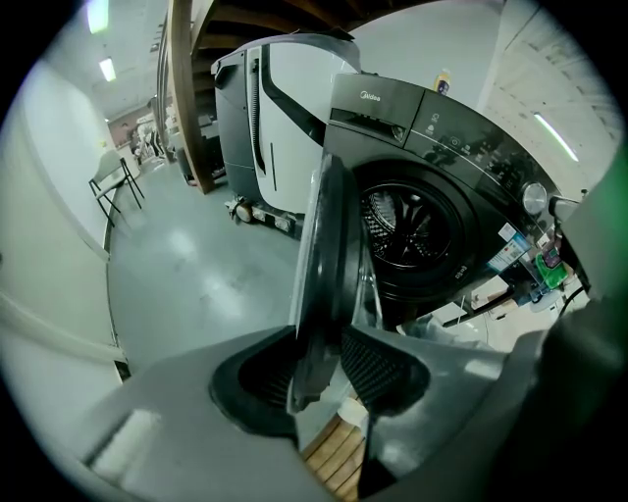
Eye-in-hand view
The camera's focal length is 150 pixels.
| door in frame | yes |
